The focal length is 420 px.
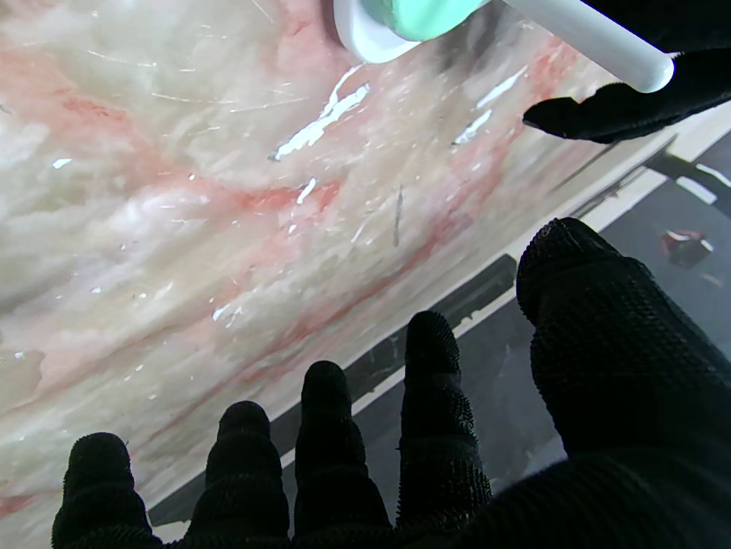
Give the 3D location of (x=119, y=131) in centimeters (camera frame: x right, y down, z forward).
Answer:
(-8.0, -4.7, 13.1)

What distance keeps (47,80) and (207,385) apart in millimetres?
286

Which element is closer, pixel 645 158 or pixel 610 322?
pixel 610 322

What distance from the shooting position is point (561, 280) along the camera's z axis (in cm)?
7.7

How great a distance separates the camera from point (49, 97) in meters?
0.110

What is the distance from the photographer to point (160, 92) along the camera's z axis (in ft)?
0.429

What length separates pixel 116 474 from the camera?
11.5cm

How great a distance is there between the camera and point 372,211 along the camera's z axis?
30.5cm

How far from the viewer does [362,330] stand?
1.818 ft

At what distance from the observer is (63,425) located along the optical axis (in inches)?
9.55

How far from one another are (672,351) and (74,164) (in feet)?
0.527

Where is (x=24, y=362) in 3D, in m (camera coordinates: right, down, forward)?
(-0.157, 0.040, 0.181)

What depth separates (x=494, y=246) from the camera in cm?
63.0

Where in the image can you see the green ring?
(430, 14)

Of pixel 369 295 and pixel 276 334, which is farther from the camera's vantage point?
pixel 369 295

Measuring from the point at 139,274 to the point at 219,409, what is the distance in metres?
0.269

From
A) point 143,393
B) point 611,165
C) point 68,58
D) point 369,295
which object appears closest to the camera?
point 68,58

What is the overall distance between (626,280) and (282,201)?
0.581 feet
